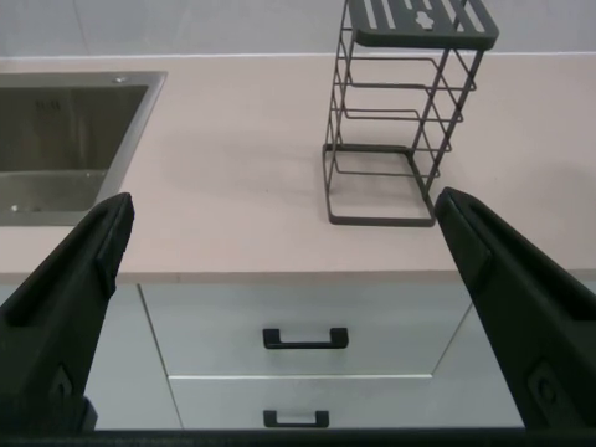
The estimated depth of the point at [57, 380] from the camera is 2.9in.
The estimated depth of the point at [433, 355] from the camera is 21.7in.
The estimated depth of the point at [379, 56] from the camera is 32.4in.
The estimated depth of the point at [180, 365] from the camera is 20.5in.
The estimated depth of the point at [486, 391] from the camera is 25.0in.
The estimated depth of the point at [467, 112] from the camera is 26.6in.
